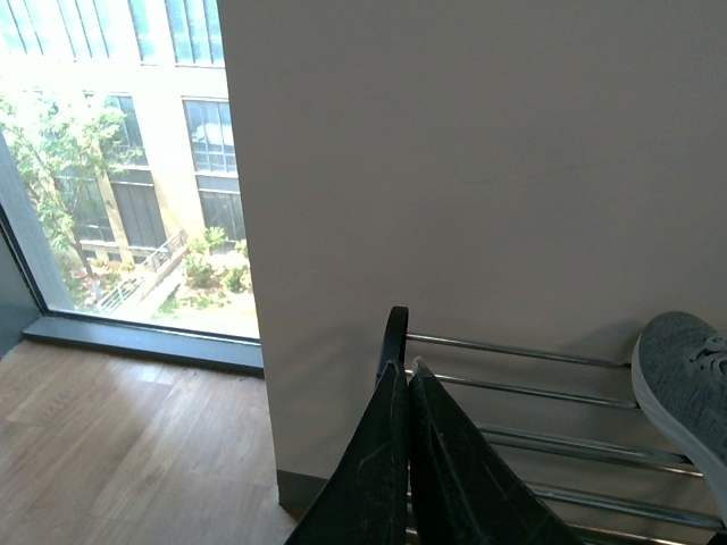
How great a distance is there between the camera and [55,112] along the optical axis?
101.8 centimetres

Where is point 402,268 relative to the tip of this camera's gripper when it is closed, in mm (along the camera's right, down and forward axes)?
(38, -34, 428)

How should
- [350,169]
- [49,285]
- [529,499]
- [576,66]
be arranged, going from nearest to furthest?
[529,499] → [576,66] → [350,169] → [49,285]

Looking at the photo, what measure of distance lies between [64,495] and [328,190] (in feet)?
2.898

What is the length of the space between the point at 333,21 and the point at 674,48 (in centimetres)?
28.9

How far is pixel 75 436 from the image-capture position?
1.046m

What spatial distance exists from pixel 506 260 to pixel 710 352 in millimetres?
201

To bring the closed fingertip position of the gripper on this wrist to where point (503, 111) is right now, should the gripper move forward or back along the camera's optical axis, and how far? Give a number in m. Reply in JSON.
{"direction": "forward", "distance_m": 0.319}

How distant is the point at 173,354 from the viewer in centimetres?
127.1

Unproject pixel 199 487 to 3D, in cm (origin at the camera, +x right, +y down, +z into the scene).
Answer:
(-34.0, 43.6, 93.9)

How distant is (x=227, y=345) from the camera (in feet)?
4.297

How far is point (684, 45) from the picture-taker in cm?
37.0

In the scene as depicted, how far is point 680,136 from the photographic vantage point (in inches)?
16.04

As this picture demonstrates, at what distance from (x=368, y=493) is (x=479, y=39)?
0.420 meters

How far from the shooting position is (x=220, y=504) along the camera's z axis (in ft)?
2.969

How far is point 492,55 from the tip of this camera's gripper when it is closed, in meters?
0.382

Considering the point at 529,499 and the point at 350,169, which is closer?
the point at 529,499

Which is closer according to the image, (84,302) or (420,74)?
(420,74)

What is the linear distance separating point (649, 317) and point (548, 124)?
0.823ft

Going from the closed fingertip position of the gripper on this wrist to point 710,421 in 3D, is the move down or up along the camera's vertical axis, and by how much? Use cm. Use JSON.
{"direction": "down", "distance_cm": 9.6}

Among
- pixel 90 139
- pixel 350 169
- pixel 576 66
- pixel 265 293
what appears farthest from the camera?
pixel 90 139

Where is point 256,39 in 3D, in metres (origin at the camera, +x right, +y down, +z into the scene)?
(-0.099, -0.223, 0.418)

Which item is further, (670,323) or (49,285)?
(49,285)

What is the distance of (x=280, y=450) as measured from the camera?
747 mm

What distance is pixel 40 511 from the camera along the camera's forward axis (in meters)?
0.875

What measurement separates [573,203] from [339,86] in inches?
10.25

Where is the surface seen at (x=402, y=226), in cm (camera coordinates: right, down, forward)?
(4.5, -5.8, 50.2)
